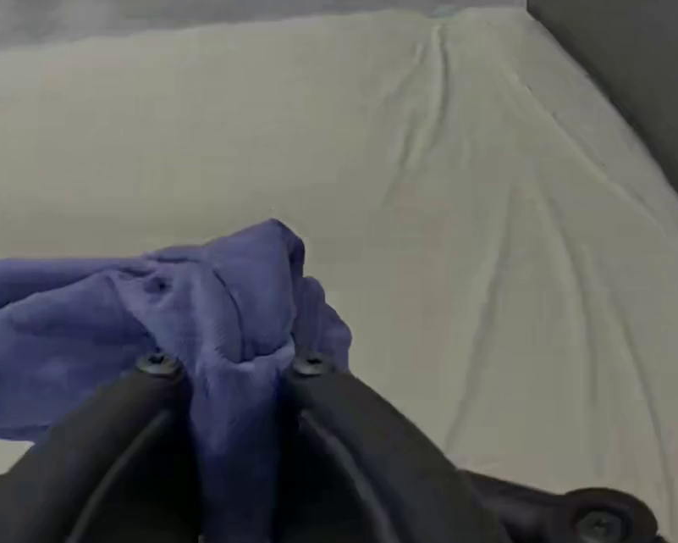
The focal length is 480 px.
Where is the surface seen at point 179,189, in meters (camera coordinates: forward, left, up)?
(0.704, 0.244, 0.122)

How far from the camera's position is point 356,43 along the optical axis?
0.95 meters

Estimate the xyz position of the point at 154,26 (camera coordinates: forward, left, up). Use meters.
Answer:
(1.908, 0.845, 1.122)

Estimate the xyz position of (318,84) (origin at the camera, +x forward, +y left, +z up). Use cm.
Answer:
(86.4, 3.2, 35.0)

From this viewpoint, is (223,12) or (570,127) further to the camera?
(223,12)

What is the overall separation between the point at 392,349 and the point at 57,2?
271.2 cm

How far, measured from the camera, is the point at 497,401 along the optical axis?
1.804 ft

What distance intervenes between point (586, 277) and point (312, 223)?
39.7 cm

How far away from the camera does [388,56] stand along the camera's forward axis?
3.027 feet

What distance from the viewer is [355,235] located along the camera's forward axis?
0.67 metres

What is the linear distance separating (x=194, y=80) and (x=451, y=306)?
25.58 inches

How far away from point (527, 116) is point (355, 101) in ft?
1.06

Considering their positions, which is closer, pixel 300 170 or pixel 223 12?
pixel 300 170

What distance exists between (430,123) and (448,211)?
19.8 centimetres

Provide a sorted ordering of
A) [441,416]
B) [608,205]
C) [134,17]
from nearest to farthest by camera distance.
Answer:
[441,416] → [608,205] → [134,17]

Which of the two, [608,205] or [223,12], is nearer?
[608,205]

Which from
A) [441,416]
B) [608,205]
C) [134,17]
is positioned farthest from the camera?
[134,17]

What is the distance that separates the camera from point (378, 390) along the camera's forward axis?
0.56 meters

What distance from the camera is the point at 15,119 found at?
2.555ft

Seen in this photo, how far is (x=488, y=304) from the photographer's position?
619 millimetres

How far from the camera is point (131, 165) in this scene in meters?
0.72

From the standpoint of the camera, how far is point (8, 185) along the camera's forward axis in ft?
2.25

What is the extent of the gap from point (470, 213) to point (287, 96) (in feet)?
1.30
